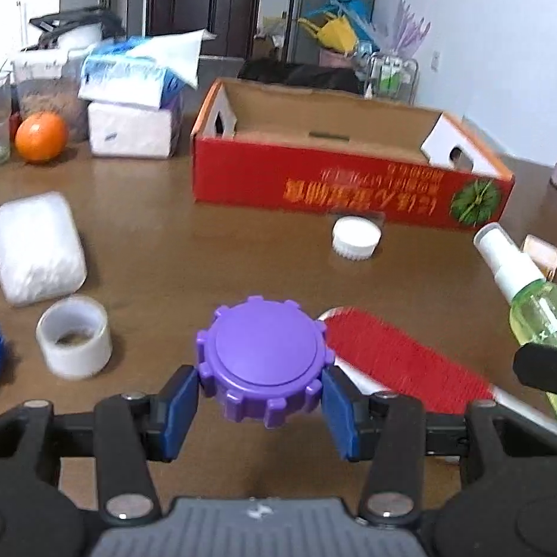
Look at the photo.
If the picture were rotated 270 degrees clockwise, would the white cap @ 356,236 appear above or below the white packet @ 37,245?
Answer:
above
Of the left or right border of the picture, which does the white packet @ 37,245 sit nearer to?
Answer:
left
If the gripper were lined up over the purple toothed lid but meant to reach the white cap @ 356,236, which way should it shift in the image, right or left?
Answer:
right
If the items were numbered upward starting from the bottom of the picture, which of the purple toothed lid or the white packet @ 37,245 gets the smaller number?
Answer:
the purple toothed lid
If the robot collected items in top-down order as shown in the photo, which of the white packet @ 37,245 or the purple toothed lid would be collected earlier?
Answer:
the white packet
